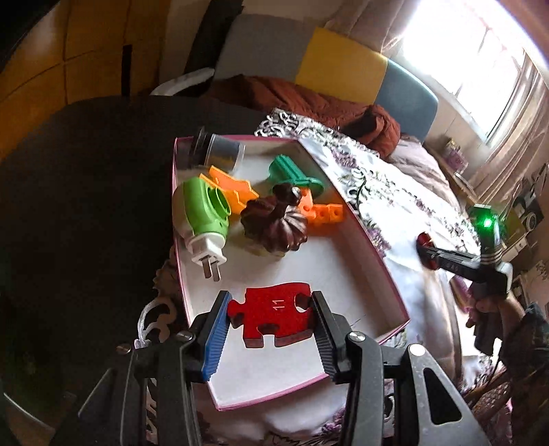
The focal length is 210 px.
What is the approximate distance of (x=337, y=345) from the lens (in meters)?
0.069

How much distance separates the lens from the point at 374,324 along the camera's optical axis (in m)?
0.184

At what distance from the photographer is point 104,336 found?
0.389ft

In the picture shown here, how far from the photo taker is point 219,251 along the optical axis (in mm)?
162

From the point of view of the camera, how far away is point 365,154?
0.445 m

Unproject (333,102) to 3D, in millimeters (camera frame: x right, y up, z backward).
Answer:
(252, 546, -684)

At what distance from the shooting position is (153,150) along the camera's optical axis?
0.257 metres

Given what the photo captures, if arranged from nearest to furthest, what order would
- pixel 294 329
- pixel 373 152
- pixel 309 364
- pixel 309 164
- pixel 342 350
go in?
pixel 342 350, pixel 294 329, pixel 309 364, pixel 309 164, pixel 373 152

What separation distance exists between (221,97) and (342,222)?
2.296ft

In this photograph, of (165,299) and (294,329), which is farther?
(165,299)

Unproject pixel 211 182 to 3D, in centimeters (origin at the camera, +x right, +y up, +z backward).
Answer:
(-5.4, 5.2, -18.4)

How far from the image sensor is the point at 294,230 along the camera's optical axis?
0.605 feet

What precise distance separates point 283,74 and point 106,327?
39.98 inches

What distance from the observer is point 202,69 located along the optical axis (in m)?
0.681

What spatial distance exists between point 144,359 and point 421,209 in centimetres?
52.9

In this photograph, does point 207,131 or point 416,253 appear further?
point 207,131

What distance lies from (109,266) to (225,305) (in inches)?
5.40

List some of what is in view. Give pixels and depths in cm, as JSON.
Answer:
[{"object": "pink-rimmed white tray", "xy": [354, 256], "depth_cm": 22.8}]
